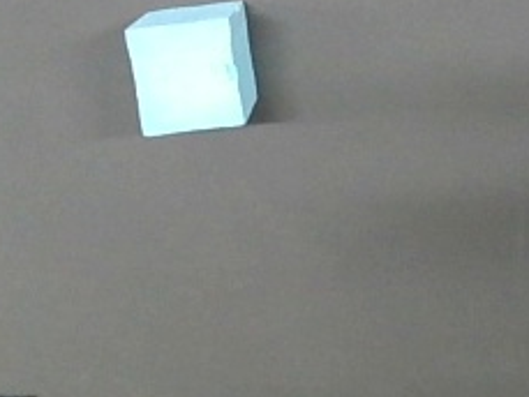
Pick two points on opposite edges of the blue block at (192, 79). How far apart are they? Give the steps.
True size ≈ 6.8 cm
Edge pixels: (184, 9), (199, 130)
Size in pixels = sqrt((199 - 184)^2 + (130 - 9)^2) = 122 px
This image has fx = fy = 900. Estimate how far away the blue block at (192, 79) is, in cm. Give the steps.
Depth = focal length * true size / size in pixels = 900 * 6.8 / 122 = 50.2 cm
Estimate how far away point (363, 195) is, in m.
0.57
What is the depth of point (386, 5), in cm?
54.0
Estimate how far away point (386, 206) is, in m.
0.57
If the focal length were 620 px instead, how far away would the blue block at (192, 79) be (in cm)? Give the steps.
Depth = focal length * true size / size in pixels = 620 * 6.8 / 122 = 34.6 cm
